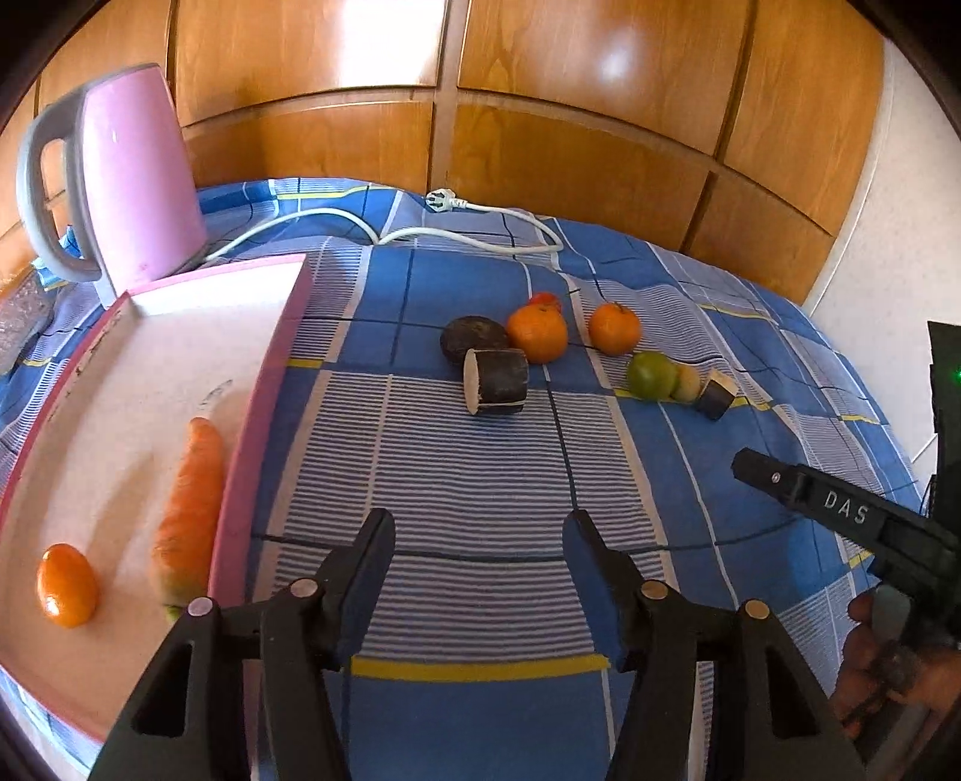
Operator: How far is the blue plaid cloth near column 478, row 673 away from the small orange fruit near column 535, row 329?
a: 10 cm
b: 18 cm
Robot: b: 18 cm
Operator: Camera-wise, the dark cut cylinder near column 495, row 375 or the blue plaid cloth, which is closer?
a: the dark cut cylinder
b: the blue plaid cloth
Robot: b: the blue plaid cloth
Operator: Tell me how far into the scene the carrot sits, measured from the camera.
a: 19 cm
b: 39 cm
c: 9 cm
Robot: c: 9 cm
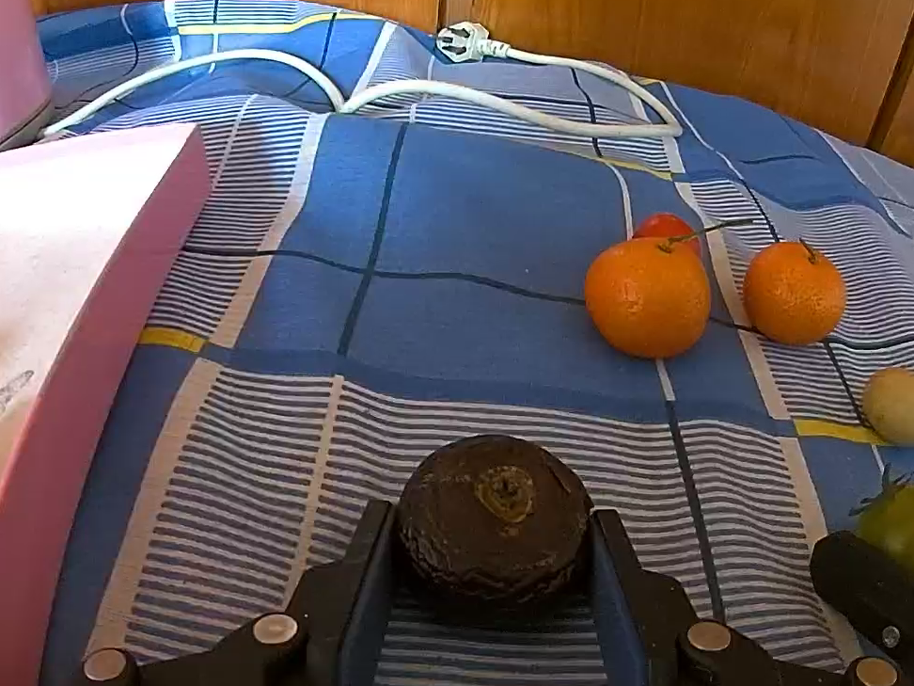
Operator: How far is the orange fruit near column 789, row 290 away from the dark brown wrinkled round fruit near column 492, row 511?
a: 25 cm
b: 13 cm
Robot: b: 13 cm
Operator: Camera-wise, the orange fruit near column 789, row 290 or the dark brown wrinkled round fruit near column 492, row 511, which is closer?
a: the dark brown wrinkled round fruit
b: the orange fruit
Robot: a: the dark brown wrinkled round fruit
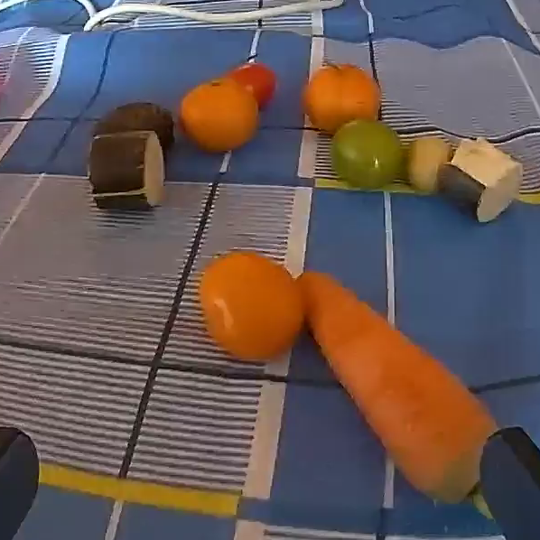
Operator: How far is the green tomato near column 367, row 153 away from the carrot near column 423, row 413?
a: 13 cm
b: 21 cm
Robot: a: 13 cm
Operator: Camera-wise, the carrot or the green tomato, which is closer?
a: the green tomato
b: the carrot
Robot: b: the carrot
